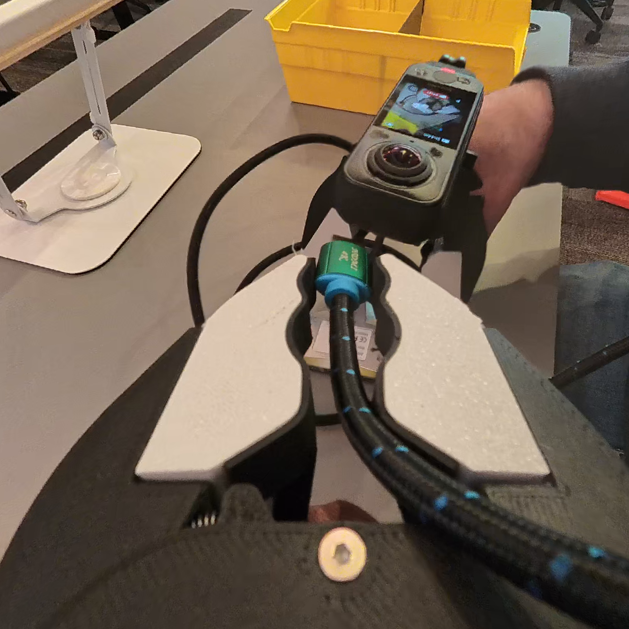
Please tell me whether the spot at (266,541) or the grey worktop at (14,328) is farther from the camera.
The grey worktop at (14,328)
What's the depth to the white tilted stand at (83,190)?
42.6 centimetres
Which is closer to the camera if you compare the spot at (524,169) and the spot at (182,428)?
The spot at (182,428)
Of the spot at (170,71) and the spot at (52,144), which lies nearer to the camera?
The spot at (52,144)
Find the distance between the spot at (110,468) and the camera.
6.8 centimetres
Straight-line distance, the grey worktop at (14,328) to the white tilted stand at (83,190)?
16.4 centimetres
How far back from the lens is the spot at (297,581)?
4.9 centimetres
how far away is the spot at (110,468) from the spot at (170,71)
68.7 centimetres
